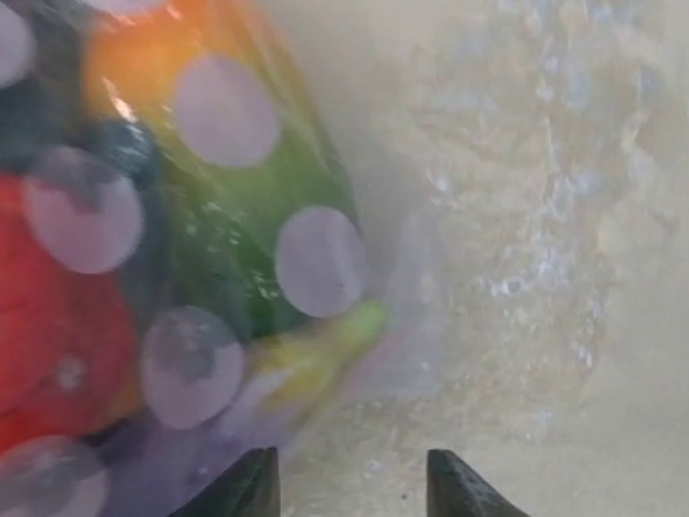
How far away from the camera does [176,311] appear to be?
0.586ft

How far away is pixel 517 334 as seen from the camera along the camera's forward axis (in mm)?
254

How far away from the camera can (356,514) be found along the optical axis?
9.80 inches

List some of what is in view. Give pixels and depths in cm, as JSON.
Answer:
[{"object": "bag", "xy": [183, 368], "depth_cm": 17.8}]

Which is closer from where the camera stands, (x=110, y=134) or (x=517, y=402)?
(x=110, y=134)

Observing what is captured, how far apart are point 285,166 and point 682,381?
15.8cm

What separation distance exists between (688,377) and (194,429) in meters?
0.172

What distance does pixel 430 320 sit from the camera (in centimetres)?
25.2

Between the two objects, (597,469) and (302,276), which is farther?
(597,469)

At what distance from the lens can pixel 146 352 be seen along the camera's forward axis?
0.173 meters

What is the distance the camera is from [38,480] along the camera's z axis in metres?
0.156

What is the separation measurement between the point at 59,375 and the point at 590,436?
0.573ft

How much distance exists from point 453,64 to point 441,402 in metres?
0.111

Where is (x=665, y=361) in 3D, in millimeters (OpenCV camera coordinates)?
(109, 35, 258)

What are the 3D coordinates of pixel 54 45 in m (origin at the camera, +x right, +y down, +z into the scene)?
(-0.067, -0.049, 0.180)

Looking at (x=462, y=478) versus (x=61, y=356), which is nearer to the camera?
(x=462, y=478)

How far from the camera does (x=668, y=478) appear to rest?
0.257 meters

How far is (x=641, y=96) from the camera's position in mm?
259
